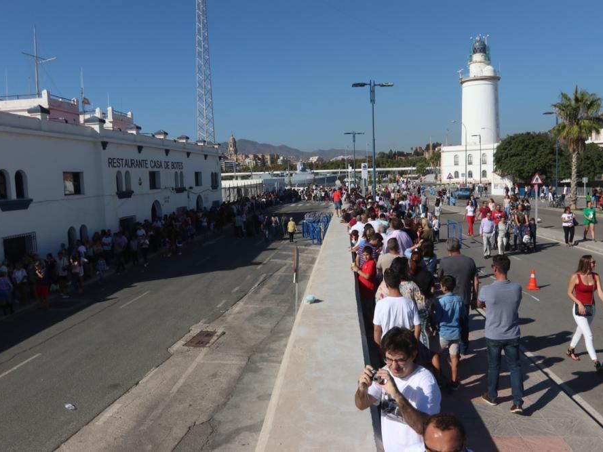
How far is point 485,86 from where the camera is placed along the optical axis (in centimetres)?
7613

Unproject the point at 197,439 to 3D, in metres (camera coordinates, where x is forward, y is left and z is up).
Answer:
(6.89, 1.38, -2.83)

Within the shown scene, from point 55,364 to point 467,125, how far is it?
75.8 meters

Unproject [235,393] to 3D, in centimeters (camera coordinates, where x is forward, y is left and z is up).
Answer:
(846, 107, -273)

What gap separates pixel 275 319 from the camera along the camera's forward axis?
12972 millimetres

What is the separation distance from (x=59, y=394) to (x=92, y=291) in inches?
352

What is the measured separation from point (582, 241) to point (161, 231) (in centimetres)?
1854

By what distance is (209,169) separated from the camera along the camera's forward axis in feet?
143

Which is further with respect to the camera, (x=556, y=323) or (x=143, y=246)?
(x=143, y=246)

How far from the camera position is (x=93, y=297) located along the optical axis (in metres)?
16.2

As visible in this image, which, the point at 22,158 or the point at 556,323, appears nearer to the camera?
the point at 556,323

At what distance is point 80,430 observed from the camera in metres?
7.35

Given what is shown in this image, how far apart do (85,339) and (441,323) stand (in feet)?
28.0

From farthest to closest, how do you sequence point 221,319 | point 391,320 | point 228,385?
point 221,319, point 228,385, point 391,320

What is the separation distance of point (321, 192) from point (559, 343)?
54811mm

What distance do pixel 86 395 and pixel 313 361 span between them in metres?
4.62

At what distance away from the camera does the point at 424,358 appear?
20.5ft

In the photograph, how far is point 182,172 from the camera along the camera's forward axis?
123 ft

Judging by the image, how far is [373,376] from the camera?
3348mm

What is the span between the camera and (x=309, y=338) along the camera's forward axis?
6906 millimetres

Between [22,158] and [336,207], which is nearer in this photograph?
[22,158]

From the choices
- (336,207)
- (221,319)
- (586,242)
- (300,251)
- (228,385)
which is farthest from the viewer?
(336,207)

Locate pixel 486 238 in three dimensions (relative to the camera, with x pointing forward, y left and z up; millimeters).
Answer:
(16910, -6038, -421)
